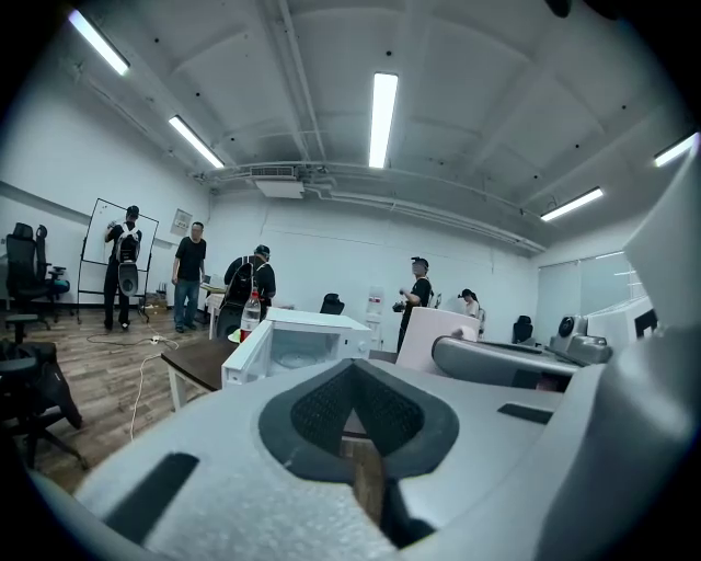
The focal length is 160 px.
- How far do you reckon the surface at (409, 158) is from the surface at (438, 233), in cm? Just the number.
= 156.5
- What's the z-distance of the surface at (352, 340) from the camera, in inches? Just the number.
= 26.3
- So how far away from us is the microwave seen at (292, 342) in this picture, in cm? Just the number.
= 78.9
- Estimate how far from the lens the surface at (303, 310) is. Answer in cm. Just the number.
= 292.9
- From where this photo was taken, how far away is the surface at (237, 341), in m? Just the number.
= 0.806
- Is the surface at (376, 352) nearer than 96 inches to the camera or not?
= Yes.
